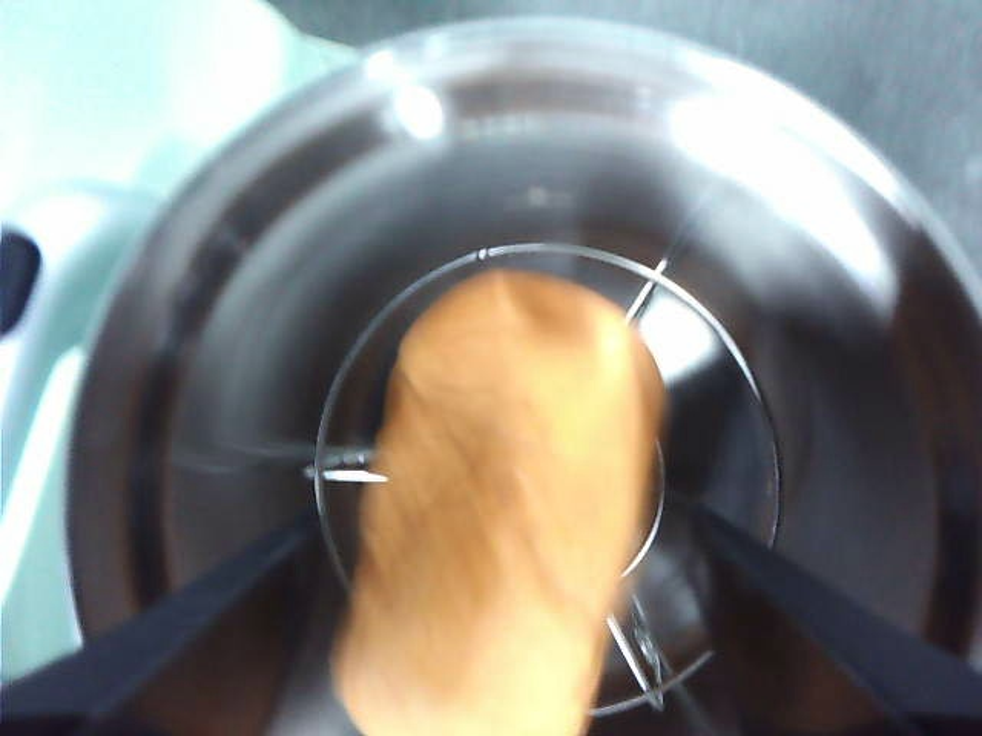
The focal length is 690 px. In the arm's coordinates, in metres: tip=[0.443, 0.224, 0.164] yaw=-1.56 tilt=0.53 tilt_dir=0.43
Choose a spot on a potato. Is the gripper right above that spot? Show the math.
Potato: at (507, 505)
Spot straight below the gripper: (509, 531)
Offset right in the picture ≈ 0.003 m
Offset up in the picture ≈ 0.006 m
Picture right, in the arm's axes = (cos(yaw), sin(yaw)) = (cos(-1.56), sin(-1.56)) = (0.011, -1.000)
Picture up, in the arm's axes = (-sin(yaw), cos(yaw)) = (1.000, 0.011)
Move = offset right × picture right + offset up × picture up = 0.003 × (0.011, -1.000) + 0.006 × (1.000, 0.011) = (0.006, -0.003) m
Target = tip + move = (0.443, 0.224) + (0.006, -0.003) = (0.449, 0.221) m
Distance to move = √(0.006² + (-0.003)²) = 0.007 m
Lined up (within 0.02 m)? 0.007 < 0.02, so yes
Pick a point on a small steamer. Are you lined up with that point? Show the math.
Small steamer: at (138, 462)
Spot straight below the gripper: (509, 531)
Offset right in the picture ≈ -0.062 m
Offset up in the picture ≈ 0.012 m
Picture right, in the arm's axes = (cos(yaw), sin(yaw)) = (cos(-1.56), sin(-1.56)) = (0.011, -1.000)
Picture up, in the arm's axes = (-sin(yaw), cos(yaw)) = (1.000, 0.011)
Move = offset right × picture right + offset up × picture up = -0.062 × (0.011, -1.000) + 0.012 × (1.000, 0.011) = (0.011, 0.062) m
Target = tip + move = (0.443, 0.224) + (0.011, 0.062) = (0.454, 0.286) m
Distance to move = √(0.011² + 0.062²) = 0.063 m
Lined up (within 0.02 m)? 0.063 ≥ 0.02, so no
